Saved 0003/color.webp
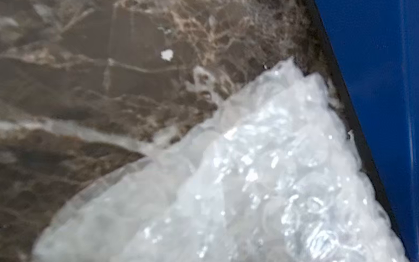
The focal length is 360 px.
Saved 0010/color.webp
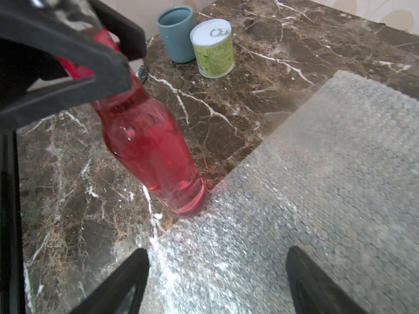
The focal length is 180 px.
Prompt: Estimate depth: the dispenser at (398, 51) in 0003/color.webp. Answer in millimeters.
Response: 133

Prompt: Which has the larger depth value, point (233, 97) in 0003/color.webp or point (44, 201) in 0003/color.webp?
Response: point (233, 97) in 0003/color.webp

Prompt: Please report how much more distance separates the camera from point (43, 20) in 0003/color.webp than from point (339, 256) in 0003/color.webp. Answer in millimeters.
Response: 30

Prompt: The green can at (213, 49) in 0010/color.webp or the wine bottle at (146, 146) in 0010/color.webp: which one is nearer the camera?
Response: wine bottle

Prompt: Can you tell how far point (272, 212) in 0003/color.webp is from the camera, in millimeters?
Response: 97

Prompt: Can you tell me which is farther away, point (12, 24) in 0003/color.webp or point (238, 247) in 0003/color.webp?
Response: point (12, 24) in 0003/color.webp

